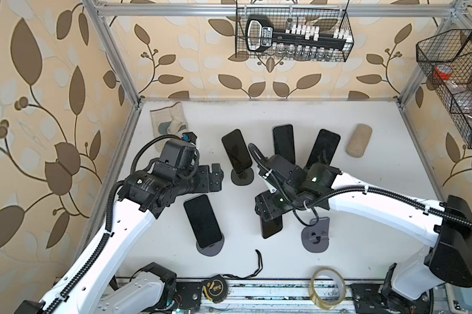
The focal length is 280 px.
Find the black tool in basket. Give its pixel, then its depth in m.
(260, 35), 0.856 m
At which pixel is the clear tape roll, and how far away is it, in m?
(324, 306), 0.741 m
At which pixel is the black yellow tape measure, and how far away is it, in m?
(216, 289), 0.744 m
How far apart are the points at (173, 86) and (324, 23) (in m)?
0.660
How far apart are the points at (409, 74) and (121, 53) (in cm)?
116.2
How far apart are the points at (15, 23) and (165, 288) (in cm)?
70.4
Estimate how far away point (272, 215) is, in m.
0.675
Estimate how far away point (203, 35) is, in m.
1.020
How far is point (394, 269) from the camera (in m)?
0.668
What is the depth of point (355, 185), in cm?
51.8
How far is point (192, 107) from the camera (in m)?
1.221
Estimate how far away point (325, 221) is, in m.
0.784
